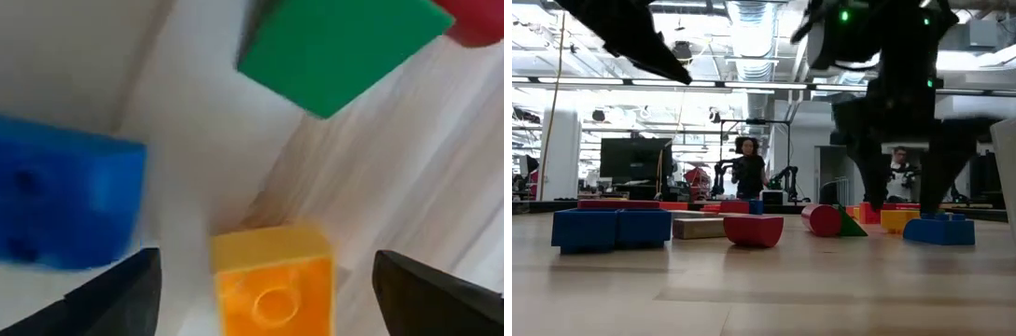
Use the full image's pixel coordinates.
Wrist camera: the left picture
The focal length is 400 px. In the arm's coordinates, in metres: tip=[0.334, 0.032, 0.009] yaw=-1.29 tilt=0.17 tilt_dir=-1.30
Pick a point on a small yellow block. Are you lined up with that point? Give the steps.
Small yellow block: pixel (270, 300)
Spot straight below the gripper: (274, 265)
Error right in the image ≈ -0.003 m
Error up in the image ≈ -0.005 m
Image right, in the arm's axes = (cos(yaw), sin(yaw)) = (cos(-1.29), sin(-1.29)) = (0.277, -0.961)
Image up, in the arm's axes = (-sin(yaw), cos(yaw)) = (0.961, 0.277)
Move = error right × image right + error up × image up = -0.003 × (0.277, -0.961) + (-0.005) × (0.961, 0.277) = (-0.006, 0.001) m
Target = tip + move = (0.334, 0.032) + (-0.006, 0.001) = (0.328, 0.033) m
Distance to move = √((-0.006)² + 0.001²) = 0.006 m
Lined up (within 0.02 m)? 0.006 < 0.02, so yes
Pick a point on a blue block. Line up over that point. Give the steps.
Blue block: pixel (21, 202)
Spot straight below the gripper: (274, 265)
Error right in the image ≈ -0.059 m
Error up in the image ≈ 0.025 m
Image right, in the arm's axes = (cos(yaw), sin(yaw)) = (cos(-1.29), sin(-1.29)) = (0.277, -0.961)
Image up, in the arm's axes = (-sin(yaw), cos(yaw)) = (0.961, 0.277)
Move = error right × image right + error up × image up = -0.059 × (0.277, -0.961) + 0.025 × (0.961, 0.277) = (0.008, 0.064) m
Target = tip + move = (0.334, 0.032) + (0.008, 0.064) = (0.342, 0.096) m
Distance to move = √(0.008² + 0.064²) = 0.064 m
Lined up before the move (within 0.02 m)? 0.064 ≥ 0.02, so no
